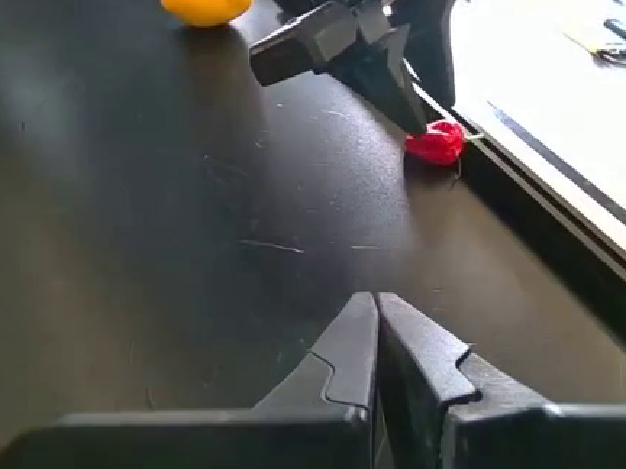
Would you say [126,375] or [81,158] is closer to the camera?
[126,375]

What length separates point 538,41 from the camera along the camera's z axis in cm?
248.4

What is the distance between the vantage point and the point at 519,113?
1.963 m

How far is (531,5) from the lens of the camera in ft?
9.301

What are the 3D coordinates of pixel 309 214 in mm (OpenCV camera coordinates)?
(-2, -12, 281)

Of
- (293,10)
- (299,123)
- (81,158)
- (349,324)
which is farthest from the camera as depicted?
(293,10)

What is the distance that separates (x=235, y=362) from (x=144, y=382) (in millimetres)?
39

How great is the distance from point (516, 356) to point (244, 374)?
13.2cm

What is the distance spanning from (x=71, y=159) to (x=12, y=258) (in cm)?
7.8

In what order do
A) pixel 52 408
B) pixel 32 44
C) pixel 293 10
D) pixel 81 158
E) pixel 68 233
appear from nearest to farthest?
pixel 52 408
pixel 68 233
pixel 81 158
pixel 32 44
pixel 293 10

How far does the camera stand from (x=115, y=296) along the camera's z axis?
23.1 cm

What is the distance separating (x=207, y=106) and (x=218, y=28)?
0.128 m

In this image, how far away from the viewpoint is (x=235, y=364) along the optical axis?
0.699 ft

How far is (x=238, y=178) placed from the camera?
29.6cm

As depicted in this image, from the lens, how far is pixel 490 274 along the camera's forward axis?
26.2 cm

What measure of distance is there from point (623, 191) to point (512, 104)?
23.77 inches

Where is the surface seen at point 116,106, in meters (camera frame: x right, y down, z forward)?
(-0.137, -0.090, 0.335)

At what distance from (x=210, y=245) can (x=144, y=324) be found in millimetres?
56

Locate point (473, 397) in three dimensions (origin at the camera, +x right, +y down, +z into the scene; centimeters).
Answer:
(2.1, 2.1, 6.0)

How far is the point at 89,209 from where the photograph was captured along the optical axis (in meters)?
0.267

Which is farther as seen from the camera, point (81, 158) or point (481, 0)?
point (481, 0)

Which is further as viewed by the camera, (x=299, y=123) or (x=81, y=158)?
(x=299, y=123)

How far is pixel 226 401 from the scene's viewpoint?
0.201 m
